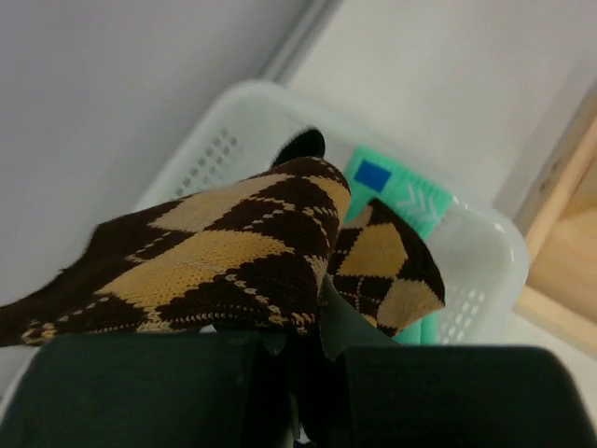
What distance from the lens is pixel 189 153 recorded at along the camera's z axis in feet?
0.957

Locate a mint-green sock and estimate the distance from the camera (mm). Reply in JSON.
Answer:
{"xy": [401, 191], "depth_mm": 243}

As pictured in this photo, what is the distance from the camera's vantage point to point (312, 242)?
0.336 feet

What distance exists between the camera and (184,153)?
0.965 ft

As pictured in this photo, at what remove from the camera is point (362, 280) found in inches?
8.02

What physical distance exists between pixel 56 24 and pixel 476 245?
331 mm

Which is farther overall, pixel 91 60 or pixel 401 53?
pixel 401 53

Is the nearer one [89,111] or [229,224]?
[229,224]

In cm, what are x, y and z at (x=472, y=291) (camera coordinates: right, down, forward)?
(12.9, 5.1, 27.6)

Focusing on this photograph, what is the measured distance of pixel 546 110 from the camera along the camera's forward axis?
1.179 feet

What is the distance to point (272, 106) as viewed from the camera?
29.2 centimetres

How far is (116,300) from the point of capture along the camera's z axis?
0.080 metres

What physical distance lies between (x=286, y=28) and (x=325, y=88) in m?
0.117

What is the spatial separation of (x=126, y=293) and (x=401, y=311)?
15.2 centimetres

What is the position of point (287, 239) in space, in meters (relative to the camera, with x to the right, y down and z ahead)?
(-0.004, 0.004, 0.097)

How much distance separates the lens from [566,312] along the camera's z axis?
0.278 m

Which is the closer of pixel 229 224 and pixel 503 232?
pixel 229 224

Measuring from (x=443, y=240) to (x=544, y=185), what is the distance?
120 millimetres
